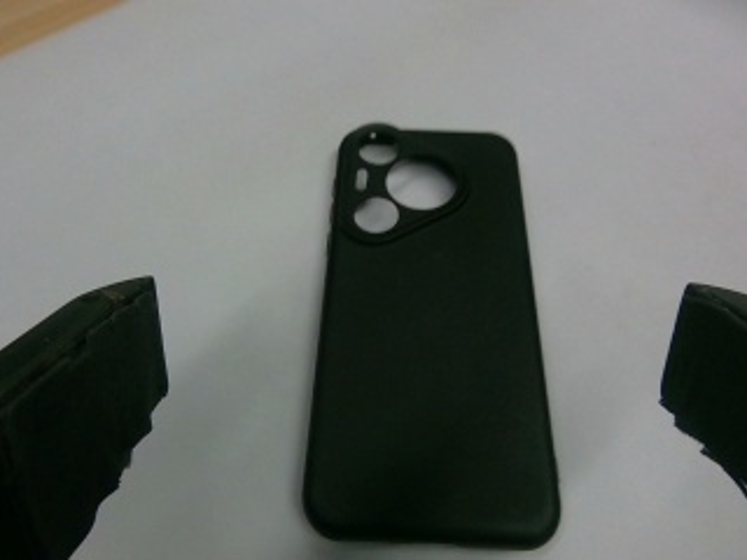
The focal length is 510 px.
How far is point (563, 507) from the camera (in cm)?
15.8
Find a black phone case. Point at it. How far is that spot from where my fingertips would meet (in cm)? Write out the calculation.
Where the fingertips would meet: pixel (409, 314), depth ≈ 11.4 cm
Black phone case: pixel (430, 467), depth ≈ 15.5 cm
Forward = object depth - fingertip depth = 15.5 - 11.4 = 4.1 cm
Right of the fingertips ≈ 1.0 cm
Down from the fingertips ≈ 5.0 cm
Distance = √(forward² + right² + down²) = √(4.1² + 1.0² + 5.0²) = 6.5 cm
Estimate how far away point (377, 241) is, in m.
0.194
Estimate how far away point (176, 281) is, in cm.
19.9
